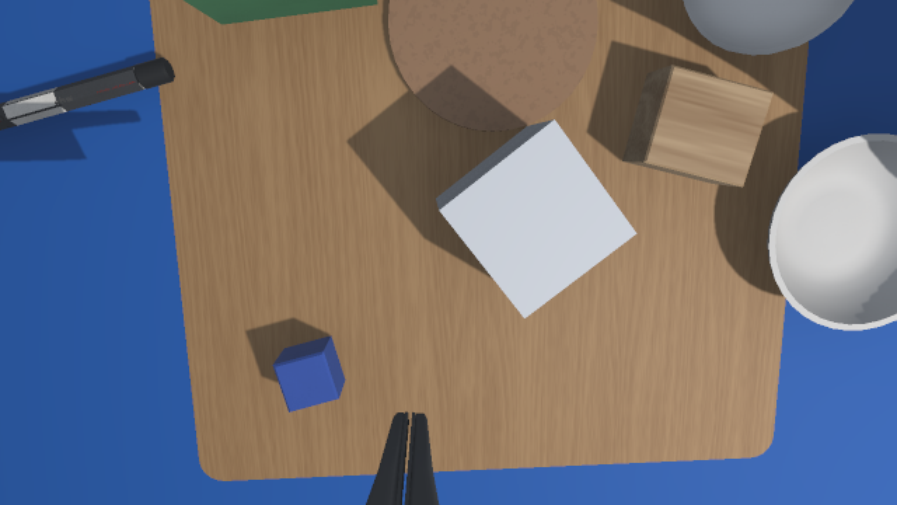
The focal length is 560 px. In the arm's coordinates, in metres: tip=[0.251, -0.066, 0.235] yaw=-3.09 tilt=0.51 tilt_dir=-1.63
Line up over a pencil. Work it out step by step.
Pencil: at (86, 93)
Going straight down, the gripper lands at: (416, 274)
Offset right in the picture ~ -0.143 m
Offset up in the picture ~ 0.082 m
Picture right, in the arm's axes = (cos(yaw), sin(yaw)) = (cos(-3.09), sin(-3.09)) = (-0.999, -0.052)
Picture up, in the arm's axes = (-sin(yaw), cos(yaw)) = (0.052, -0.999)
Move = offset right * picture right + offset up * picture up = -0.143 * (-0.999, -0.052) + 0.082 * (0.052, -0.999) = (0.147, -0.074) m
Target = tip + move = (0.251, -0.066) + (0.147, -0.074) = (0.398, -0.140) m
Length of the move = sqrt(0.147**2 + (-0.074)**2) = 0.165 m
Already lined up (within 0.02 m)? 0.165 >= 0.02, so no
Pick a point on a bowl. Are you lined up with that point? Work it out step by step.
Bowl: at (840, 234)
Going straight down, the gripper lands at: (416, 274)
Offset right in the picture ~ 0.209 m
Offset up in the picture ~ 0.021 m
Picture right, in the arm's axes = (cos(yaw), sin(yaw)) = (cos(-3.09), sin(-3.09)) = (-0.999, -0.052)
Picture up, in the arm's axes = (-sin(yaw), cos(yaw)) = (0.052, -0.999)
Move = offset right * picture right + offset up * picture up = 0.209 * (-0.999, -0.052) + 0.021 * (0.052, -0.999) = (-0.208, -0.032) m
Target = tip + move = (0.251, -0.066) + (-0.208, -0.032) = (0.043, -0.098) m
Length of the move = sqrt((-0.208)**2 + (-0.032)**2) = 0.210 m
Lined up (within 0.02 m)? 0.210 >= 0.02, so no
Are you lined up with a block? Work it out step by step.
Block: at (534, 215)
Going straight down, the gripper lands at: (416, 274)
Offset right in the picture ~ 0.046 m
Offset up in the picture ~ 0.036 m
Picture right, in the arm's axes = (cos(yaw), sin(yaw)) = (cos(-3.09), sin(-3.09)) = (-0.999, -0.052)
Picture up, in the arm's axes = (-sin(yaw), cos(yaw)) = (0.052, -0.999)
Move = offset right * picture right + offset up * picture up = 0.046 * (-0.999, -0.052) + 0.036 * (0.052, -0.999) = (-0.044, -0.038) m
Target = tip + move = (0.251, -0.066) + (-0.044, -0.038) = (0.207, -0.104) m
Length of the move = sqrt((-0.044)**2 + (-0.038)**2) = 0.058 m
Lined up (within 0.02 m)? 0.058 >= 0.02, so no
